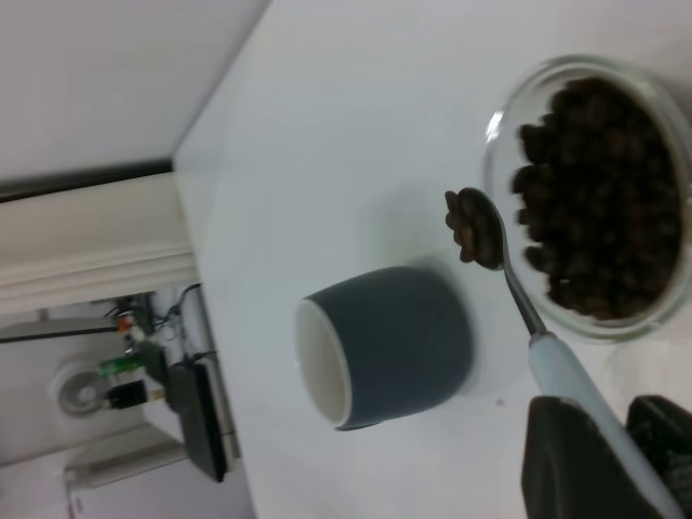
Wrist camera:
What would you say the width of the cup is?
108 mm
